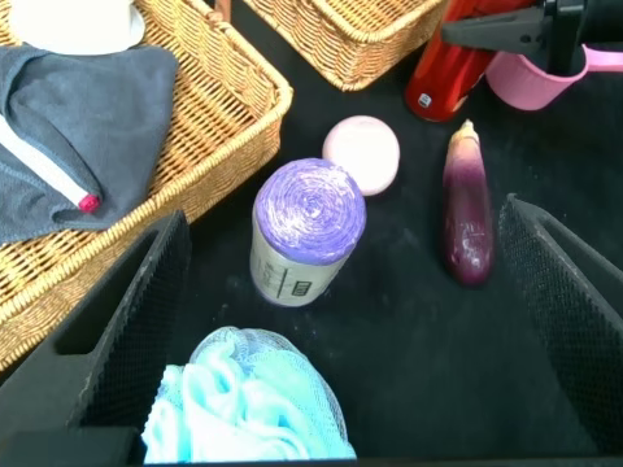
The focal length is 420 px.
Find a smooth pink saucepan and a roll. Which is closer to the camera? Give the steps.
Smooth pink saucepan: at (523, 84), depth ~ 41.7 cm
Roll: at (308, 213), depth ~ 23.1 cm
Compare the depths: 23.1 < 41.7
Closer to the camera: roll
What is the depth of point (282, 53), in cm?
41.4
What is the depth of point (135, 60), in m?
0.350
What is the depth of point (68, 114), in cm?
31.0
